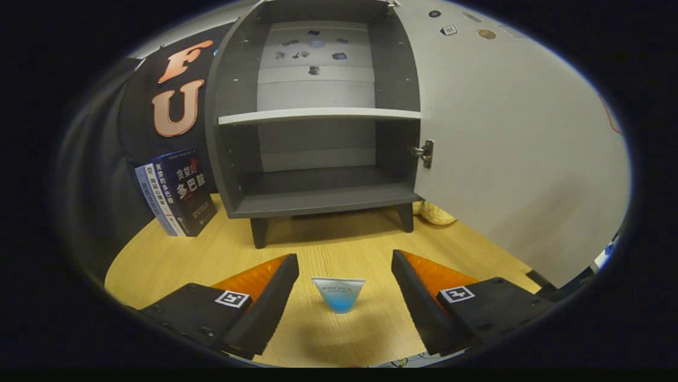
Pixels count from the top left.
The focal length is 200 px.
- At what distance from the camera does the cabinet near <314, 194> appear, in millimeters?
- 418 millimeters, roughly.
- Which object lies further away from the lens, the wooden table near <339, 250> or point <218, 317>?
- Farther: the wooden table near <339, 250>
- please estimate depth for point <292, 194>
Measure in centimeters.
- Looks like 42.0 centimeters.
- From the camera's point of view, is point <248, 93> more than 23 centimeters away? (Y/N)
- Y
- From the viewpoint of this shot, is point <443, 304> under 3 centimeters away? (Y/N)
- N
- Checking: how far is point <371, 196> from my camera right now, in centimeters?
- The depth is 40.2 centimeters.
